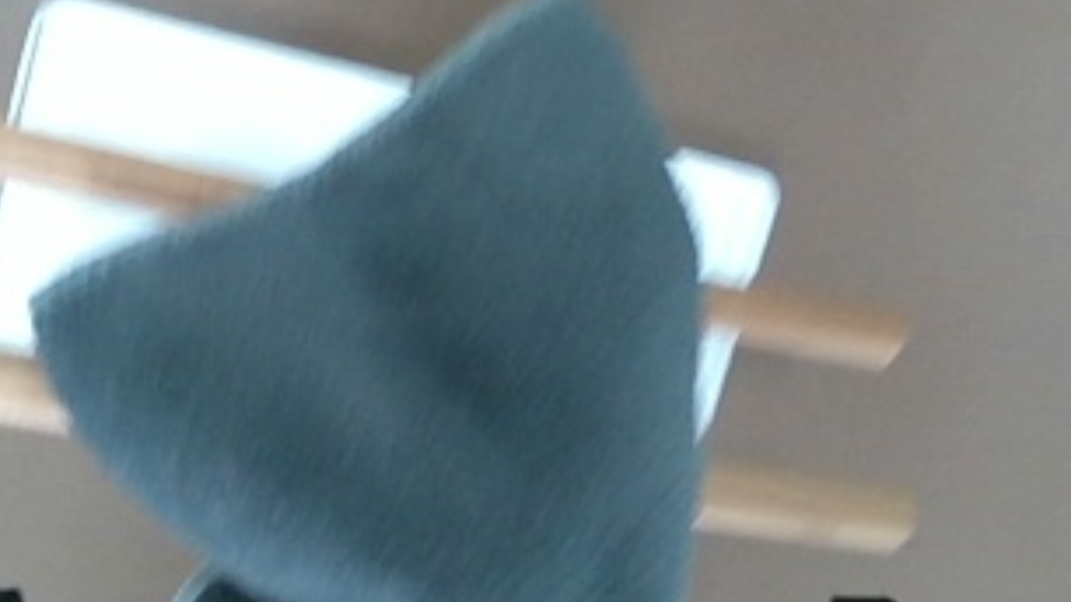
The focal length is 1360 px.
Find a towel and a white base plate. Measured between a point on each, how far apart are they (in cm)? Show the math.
Towel: at (393, 386), depth ≈ 23.6 cm
White base plate: at (113, 75), depth ≈ 39.0 cm
Offset in the image plane ≈ 11.1 cm
Depth offset = 39.0 − 23.6 = 15.4 cm
Straight-line distance = √(offset in the image plane² + depth offset²) = √(11.1² + 15.4²) = 19.0 cm
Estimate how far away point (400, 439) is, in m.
0.234
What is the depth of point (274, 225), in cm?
23.8
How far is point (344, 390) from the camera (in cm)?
23.3
